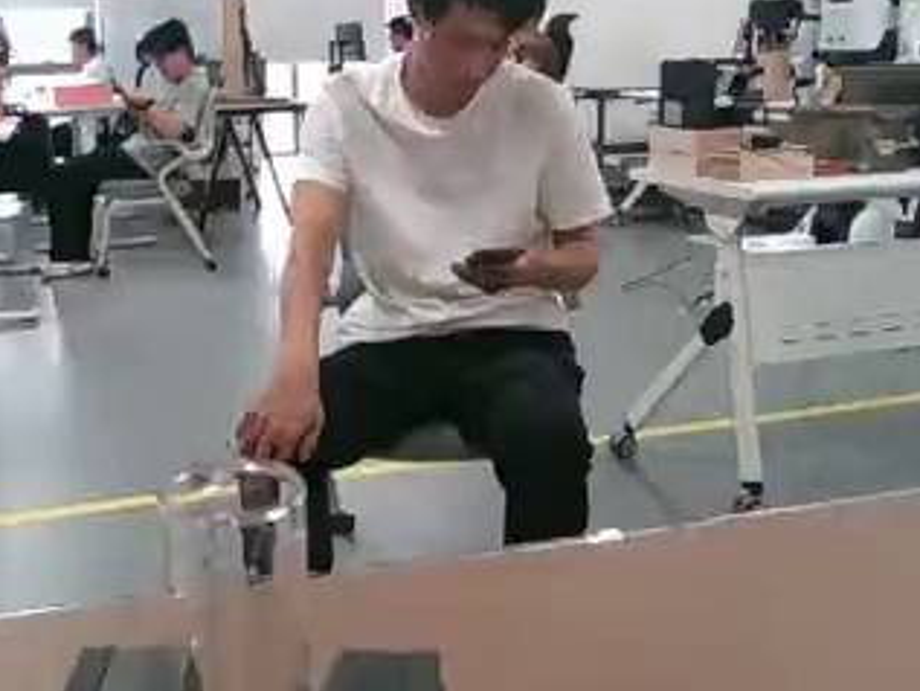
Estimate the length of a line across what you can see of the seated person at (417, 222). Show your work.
Actual size: about 47.9 cm
Opposite edges: (288, 214), (601, 234)
Size in the image = sqrt((601 - 288)^2 + (234 - 214)^2) = 314 px
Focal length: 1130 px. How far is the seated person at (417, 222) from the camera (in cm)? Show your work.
Depth = focal length * actual size / size in the image = 1130 * 47.9 / 314 = 172.4 cm
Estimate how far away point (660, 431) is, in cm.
301.7
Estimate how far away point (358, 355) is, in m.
1.736
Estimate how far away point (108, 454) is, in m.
3.025
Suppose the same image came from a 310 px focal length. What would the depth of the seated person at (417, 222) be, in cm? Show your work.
Depth = focal length * actual size / size in the image = 310 * 47.9 / 314 = 47.3 cm
